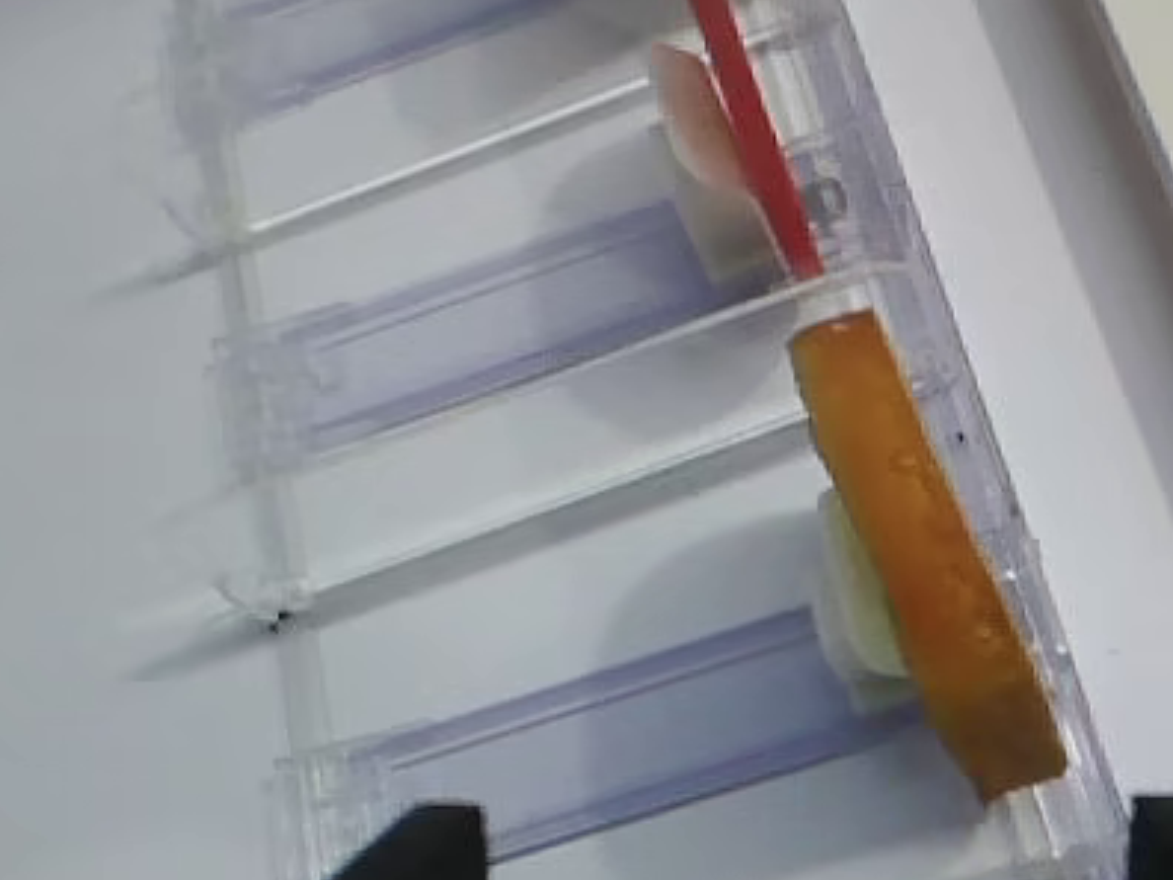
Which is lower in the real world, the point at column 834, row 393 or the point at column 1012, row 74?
the point at column 1012, row 74
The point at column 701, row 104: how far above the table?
5.7 cm
